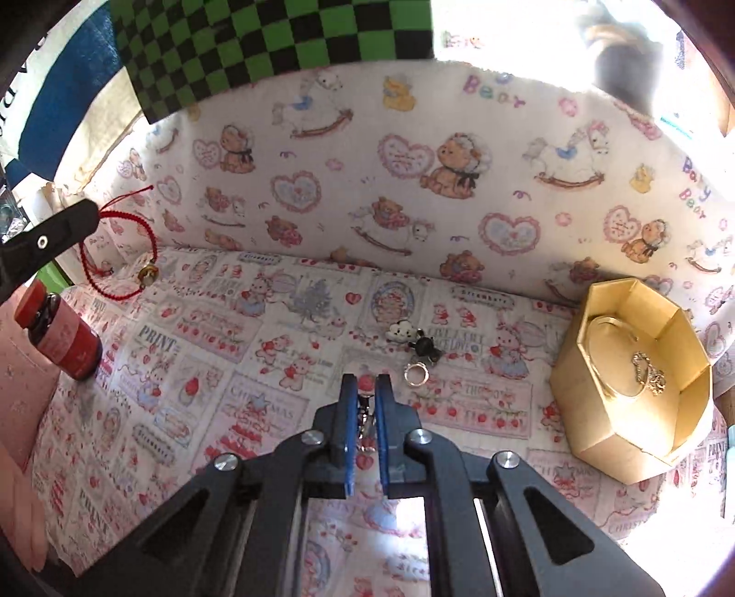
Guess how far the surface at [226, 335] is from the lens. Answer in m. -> 0.173 metres
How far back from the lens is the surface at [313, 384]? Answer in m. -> 0.151 metres
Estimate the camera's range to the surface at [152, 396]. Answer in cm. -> 14.5 centimetres
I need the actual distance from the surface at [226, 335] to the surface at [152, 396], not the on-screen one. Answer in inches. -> 2.9 inches
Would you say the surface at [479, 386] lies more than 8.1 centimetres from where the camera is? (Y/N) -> Y
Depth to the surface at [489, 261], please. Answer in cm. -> 16.2 centimetres
